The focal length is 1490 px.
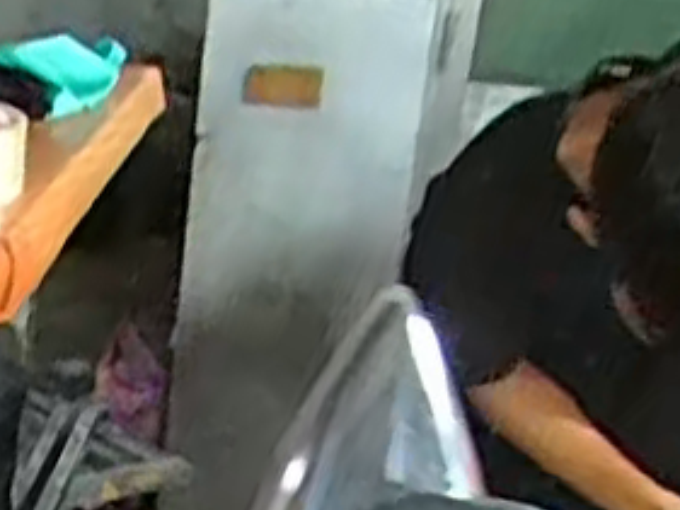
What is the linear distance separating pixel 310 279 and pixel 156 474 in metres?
0.746

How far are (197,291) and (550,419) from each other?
3.923 feet

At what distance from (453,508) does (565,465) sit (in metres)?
0.986

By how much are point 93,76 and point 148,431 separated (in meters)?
1.610

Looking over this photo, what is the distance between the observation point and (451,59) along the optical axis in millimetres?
2252

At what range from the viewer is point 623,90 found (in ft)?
3.789

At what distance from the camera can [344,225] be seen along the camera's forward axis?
2381 millimetres

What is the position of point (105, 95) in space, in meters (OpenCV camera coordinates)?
(-0.183, -0.125, 1.159)

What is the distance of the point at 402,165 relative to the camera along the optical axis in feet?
7.771

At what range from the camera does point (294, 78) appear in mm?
2305

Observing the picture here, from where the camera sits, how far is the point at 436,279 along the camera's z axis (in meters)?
1.368

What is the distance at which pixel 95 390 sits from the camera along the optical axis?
264.2cm

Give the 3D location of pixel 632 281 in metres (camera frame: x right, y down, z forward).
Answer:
(0.209, 0.020, 1.110)

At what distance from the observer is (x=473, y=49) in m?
2.243

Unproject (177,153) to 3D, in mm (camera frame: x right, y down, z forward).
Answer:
(-292, -183, 2689)

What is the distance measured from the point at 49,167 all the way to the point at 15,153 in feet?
0.349

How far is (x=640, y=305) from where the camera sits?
114.5cm

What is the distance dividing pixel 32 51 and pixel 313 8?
3.772 ft
